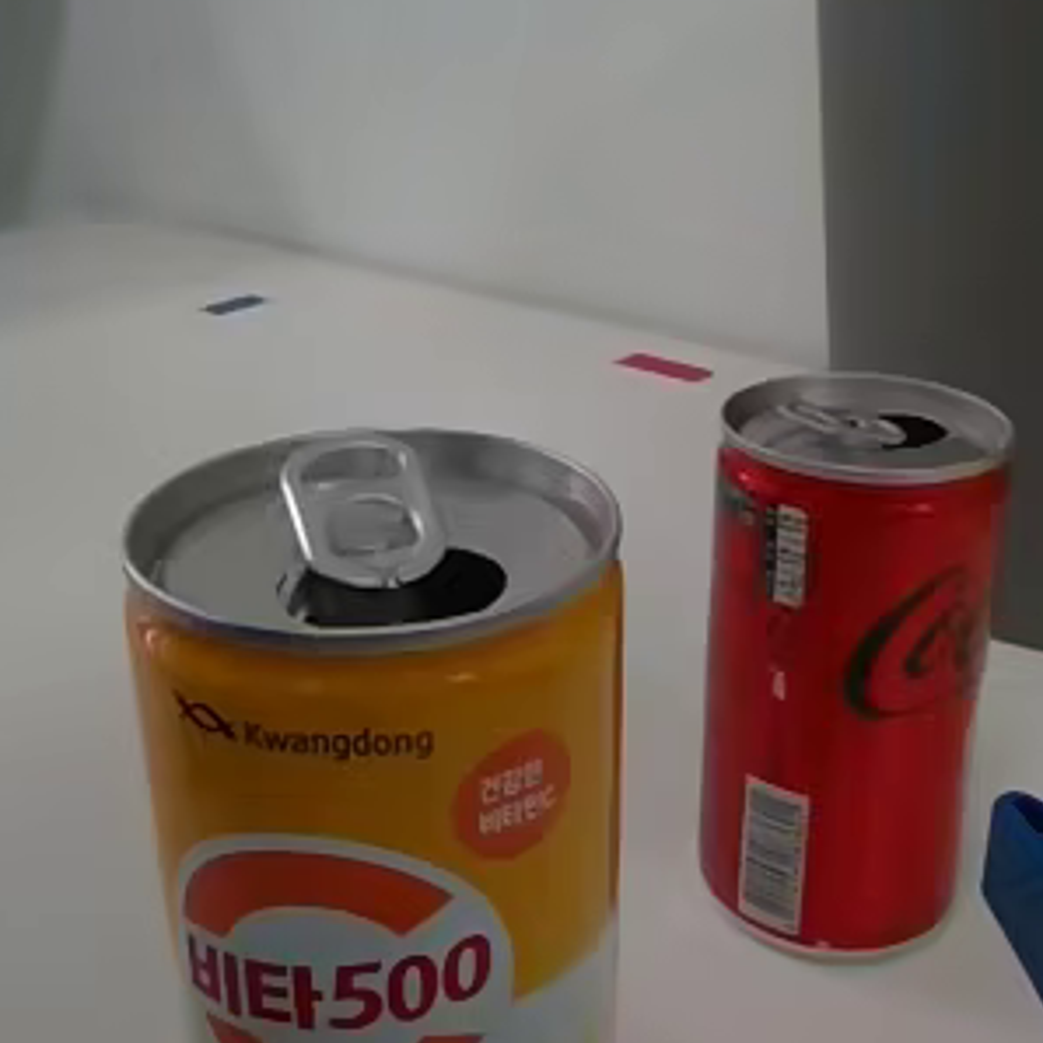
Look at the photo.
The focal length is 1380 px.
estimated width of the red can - 2 in.
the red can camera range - 9 in.
